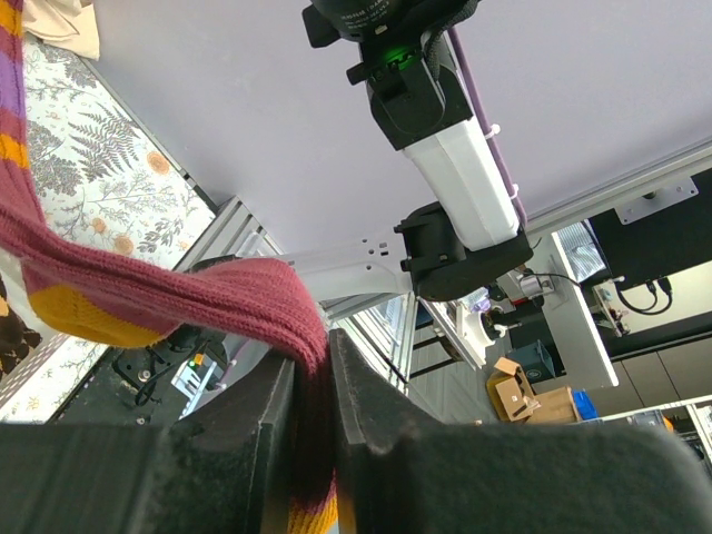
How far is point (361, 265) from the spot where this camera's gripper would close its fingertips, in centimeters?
37.7

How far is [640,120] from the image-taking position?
0.69 m

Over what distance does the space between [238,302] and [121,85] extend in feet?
2.65

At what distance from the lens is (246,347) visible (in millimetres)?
721

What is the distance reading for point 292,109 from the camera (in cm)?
76.4

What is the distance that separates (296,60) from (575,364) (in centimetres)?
79.4

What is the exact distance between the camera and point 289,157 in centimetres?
81.2

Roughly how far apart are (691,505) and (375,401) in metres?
0.06

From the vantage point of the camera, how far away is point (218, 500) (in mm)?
50

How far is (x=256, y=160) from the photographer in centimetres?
82.3

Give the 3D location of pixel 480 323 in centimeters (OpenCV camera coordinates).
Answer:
(38.6, 17.6, 152.5)

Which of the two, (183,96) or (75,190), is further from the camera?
(183,96)

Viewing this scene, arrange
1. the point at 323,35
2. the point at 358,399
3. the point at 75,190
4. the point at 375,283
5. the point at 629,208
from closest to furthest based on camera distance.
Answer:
the point at 358,399
the point at 323,35
the point at 375,283
the point at 75,190
the point at 629,208

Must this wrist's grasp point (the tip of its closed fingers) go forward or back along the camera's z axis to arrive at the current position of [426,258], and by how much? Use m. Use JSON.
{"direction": "forward", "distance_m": 0.360}

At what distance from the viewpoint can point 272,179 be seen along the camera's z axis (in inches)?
33.11

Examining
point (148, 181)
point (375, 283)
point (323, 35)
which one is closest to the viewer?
point (323, 35)

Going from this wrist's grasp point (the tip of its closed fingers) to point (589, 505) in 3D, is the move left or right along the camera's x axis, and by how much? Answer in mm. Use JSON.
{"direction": "right", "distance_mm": 28}

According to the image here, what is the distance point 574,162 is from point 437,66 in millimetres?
518

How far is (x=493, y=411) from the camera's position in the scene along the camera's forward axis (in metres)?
4.05

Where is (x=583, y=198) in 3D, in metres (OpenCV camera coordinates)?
(0.346, -0.104, 0.752)

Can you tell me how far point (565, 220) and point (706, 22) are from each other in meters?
0.29

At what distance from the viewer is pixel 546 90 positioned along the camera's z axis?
0.68m

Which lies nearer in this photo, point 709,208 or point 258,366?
point 258,366

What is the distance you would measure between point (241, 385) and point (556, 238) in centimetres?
99.8

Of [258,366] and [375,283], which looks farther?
[375,283]

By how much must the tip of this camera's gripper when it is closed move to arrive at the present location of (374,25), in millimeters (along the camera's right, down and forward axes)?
(23, -159, 126)

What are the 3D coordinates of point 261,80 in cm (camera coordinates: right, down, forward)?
(-14.8, -29.2, 74.2)
